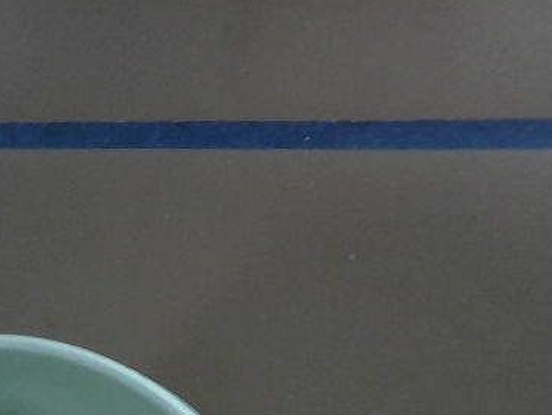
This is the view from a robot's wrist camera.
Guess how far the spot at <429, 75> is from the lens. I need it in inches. 9.3 inches
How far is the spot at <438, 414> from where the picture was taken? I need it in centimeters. 21.3 centimeters
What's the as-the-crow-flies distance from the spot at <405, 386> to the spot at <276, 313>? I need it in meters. 0.046 meters
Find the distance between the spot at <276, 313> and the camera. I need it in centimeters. 22.7 centimeters
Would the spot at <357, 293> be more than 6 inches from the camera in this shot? yes
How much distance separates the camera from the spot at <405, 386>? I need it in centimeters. 21.6 centimeters
